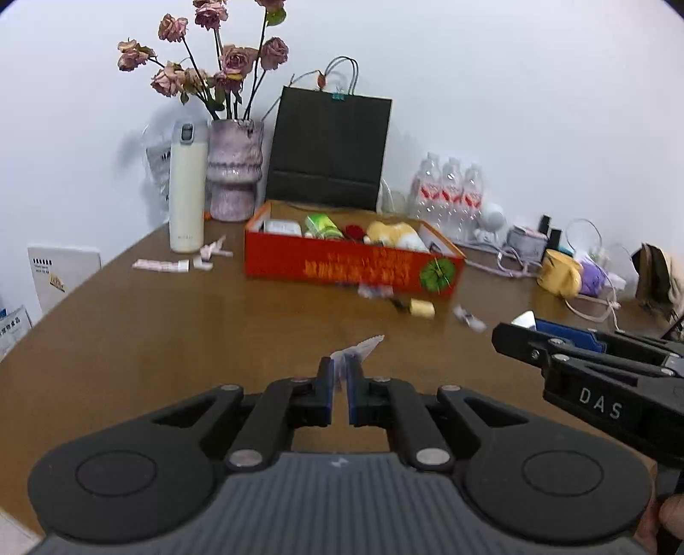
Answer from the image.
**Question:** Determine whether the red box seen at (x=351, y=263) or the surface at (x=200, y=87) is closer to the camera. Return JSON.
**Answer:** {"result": "red box seen at (x=351, y=263)"}

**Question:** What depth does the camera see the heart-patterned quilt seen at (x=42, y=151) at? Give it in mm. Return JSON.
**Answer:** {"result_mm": null}

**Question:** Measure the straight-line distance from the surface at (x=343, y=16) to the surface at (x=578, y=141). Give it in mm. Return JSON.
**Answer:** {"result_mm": 799}

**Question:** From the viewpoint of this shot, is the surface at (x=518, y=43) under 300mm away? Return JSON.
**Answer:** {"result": false}

